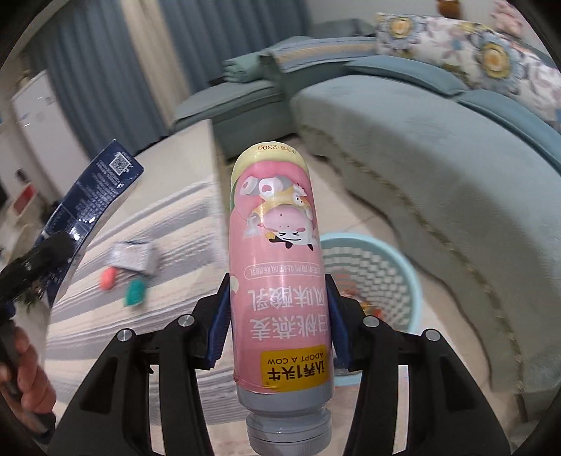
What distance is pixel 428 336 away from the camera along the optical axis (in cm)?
6.7

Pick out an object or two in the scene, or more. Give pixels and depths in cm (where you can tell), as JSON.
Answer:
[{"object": "pink yoghurt bottle", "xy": [275, 245], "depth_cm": 10.1}, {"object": "curved blue sofa", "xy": [438, 147], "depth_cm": 39.5}, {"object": "carton", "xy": [94, 196]}, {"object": "light blue mesh basket", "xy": [392, 266]}]

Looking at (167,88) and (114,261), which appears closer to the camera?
(114,261)

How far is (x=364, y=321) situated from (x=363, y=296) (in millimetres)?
463

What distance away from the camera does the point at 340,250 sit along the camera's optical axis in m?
0.422

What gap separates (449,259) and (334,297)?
58.2 centimetres

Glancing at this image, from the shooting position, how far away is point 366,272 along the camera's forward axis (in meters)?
0.430

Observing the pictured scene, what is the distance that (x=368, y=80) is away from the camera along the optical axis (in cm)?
74.8

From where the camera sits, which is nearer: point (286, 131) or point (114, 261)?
point (114, 261)

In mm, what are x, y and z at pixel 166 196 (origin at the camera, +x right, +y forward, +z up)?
(-327, 554, 90)

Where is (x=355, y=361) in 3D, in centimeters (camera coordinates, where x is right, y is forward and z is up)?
(2.7, 6.4, -4.8)

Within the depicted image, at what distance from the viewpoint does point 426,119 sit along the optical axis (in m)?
0.458

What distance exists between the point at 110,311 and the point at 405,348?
1.622 feet

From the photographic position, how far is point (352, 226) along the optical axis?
820 millimetres

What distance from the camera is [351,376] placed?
0.239 m

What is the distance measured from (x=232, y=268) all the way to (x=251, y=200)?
1.44 inches

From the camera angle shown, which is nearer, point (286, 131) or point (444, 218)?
point (444, 218)

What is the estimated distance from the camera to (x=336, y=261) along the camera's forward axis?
447mm
